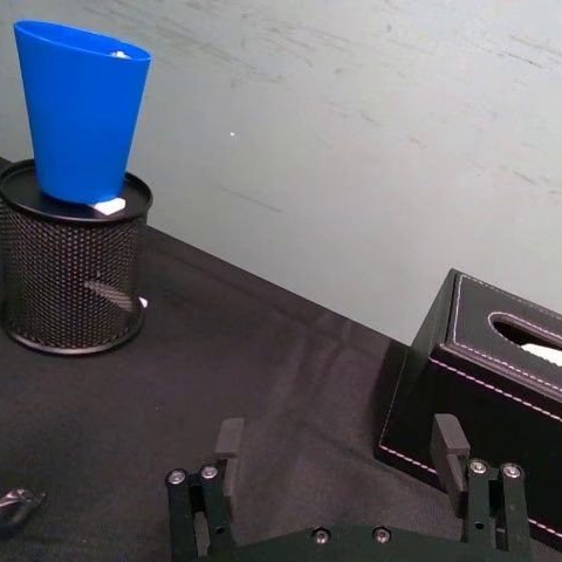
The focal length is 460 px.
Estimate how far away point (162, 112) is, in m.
0.743
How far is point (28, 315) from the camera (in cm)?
27.4
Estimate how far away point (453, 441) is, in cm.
14.8
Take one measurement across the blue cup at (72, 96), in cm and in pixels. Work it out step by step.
True size ≈ 9.5 cm
Edges: (53, 197), (85, 29)
Size in pixels = sqrt((85 - 53)^2 + (197 - 29)^2) = 171 px
